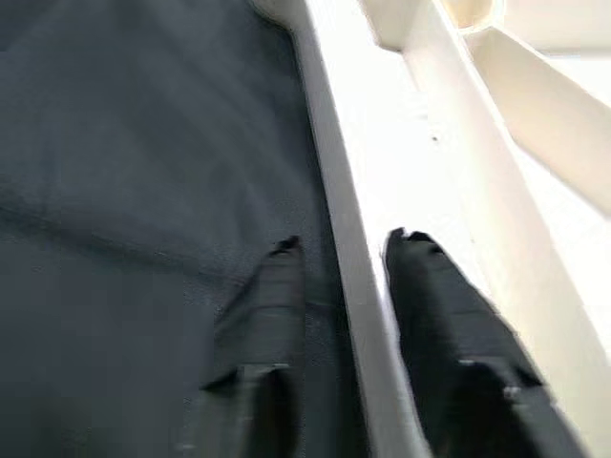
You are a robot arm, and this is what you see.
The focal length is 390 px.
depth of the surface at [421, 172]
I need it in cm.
15.2 centimetres

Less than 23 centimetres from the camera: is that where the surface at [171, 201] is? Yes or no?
yes

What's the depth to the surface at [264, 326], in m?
0.064 metres

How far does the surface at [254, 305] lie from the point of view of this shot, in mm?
68 millimetres

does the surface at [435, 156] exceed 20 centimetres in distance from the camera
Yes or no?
no

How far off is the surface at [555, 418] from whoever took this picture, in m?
0.056 metres

